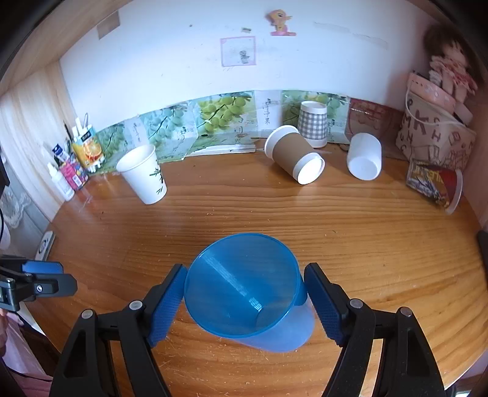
Taking depth into account, the blue plastic cup at <246, 293> and the brown sleeved cup at <285, 146> are 21.7 centimeters apart.
The longest side of the brown sleeved cup at <285, 146> is approximately 10.1 centimeters.
